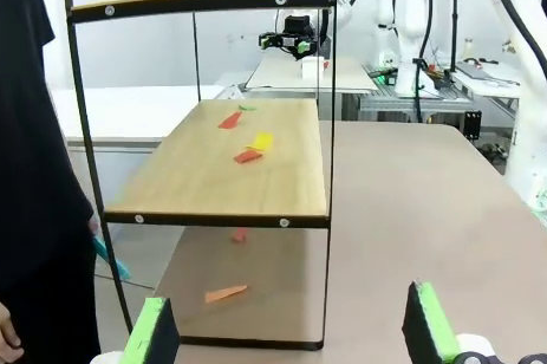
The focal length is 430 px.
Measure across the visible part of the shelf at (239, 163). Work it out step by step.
Real size ≈ 19.7 cm
Opposite edges: (143, 163), (321, 163)
Size in pixels = 321 - 143 = 178 px
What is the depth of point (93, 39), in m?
2.047
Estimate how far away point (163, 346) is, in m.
0.126
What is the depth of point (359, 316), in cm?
46.2
